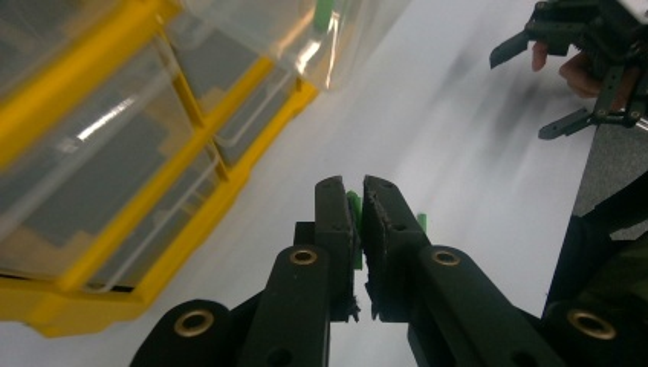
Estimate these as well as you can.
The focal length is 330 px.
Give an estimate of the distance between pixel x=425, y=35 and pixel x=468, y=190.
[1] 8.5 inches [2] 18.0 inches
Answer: 1
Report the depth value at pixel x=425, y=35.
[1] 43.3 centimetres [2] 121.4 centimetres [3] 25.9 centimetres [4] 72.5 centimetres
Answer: 1
